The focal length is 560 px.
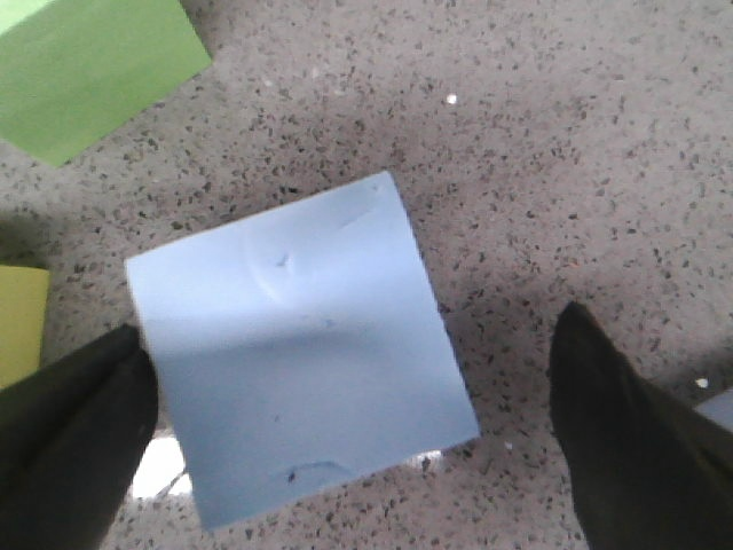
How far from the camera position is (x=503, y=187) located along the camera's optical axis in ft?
0.600

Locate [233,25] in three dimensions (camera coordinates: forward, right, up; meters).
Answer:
(0.186, -0.044, 0.073)

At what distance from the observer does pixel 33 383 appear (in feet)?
0.238

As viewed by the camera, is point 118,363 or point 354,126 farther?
point 354,126

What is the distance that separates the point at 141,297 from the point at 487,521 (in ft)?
0.401

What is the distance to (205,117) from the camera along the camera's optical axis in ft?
0.596

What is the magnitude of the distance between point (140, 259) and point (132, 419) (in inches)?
1.61

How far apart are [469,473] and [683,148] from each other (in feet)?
0.414

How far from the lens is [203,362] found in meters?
0.115

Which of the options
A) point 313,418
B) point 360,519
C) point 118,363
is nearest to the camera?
point 118,363

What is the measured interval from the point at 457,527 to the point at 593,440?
0.325ft

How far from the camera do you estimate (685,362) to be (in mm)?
179

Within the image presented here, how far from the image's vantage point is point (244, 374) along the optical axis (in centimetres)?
11.5

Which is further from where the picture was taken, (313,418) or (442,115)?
(442,115)

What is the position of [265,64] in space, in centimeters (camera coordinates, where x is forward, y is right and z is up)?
(18.4, -3.3, 6.0)

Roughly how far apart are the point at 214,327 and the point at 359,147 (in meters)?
0.087

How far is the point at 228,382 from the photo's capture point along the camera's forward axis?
4.52 inches

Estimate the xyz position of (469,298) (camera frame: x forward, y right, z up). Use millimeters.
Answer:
(178, 32, -16)

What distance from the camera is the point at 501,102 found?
0.186 metres

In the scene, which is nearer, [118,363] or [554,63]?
[118,363]

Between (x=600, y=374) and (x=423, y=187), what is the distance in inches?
4.14

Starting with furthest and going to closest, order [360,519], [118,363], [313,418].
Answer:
[360,519]
[313,418]
[118,363]

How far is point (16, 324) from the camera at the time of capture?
155mm
